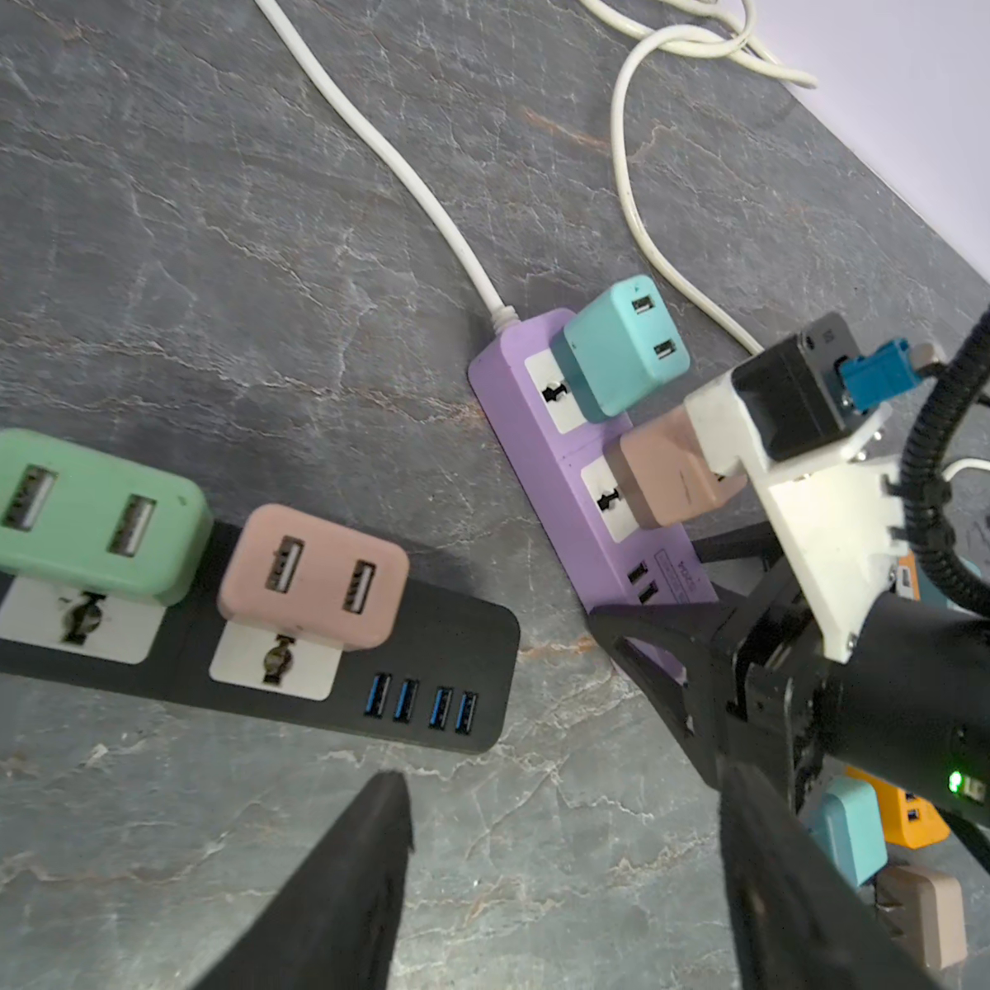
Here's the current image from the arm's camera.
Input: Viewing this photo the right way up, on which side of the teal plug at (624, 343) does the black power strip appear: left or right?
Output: left
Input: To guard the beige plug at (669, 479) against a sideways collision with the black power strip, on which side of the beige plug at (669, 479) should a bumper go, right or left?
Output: left
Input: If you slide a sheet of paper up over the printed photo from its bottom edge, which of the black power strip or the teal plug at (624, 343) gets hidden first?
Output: the black power strip
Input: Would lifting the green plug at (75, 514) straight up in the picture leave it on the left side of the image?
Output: yes
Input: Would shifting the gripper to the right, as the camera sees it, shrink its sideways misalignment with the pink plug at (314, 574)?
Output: no
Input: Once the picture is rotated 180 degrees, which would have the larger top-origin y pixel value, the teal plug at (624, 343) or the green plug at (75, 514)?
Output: the teal plug
